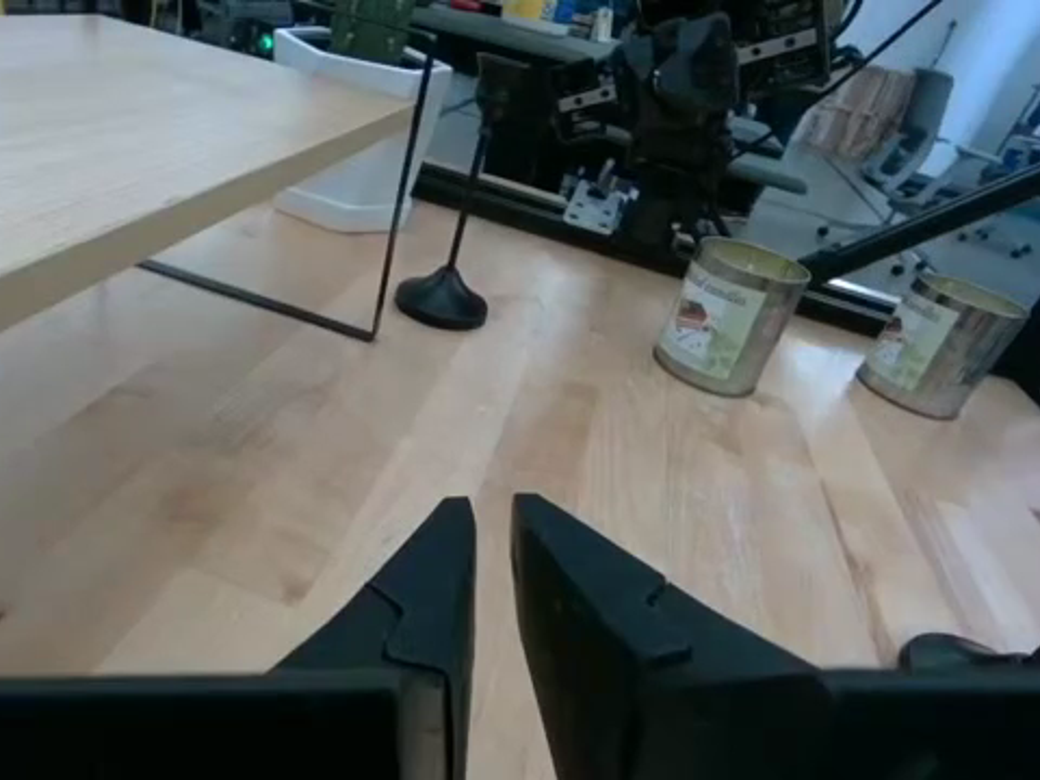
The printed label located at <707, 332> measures 49 millimetres across.
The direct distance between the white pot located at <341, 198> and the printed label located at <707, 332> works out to 312 millimetres.
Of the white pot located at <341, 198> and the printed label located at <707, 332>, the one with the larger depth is the white pot.
